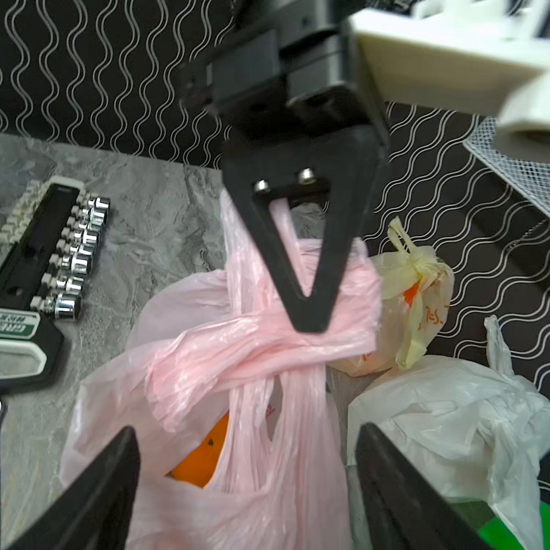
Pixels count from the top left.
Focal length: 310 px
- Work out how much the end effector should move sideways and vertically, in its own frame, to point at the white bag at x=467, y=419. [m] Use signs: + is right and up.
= (0.236, -0.200)
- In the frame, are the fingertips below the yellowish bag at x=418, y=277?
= yes
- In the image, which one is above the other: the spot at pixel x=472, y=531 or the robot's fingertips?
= the robot's fingertips
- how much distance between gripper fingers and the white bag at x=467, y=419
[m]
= 0.355
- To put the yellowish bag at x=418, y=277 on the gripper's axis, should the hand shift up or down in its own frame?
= down
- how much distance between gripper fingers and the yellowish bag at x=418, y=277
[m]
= 0.416
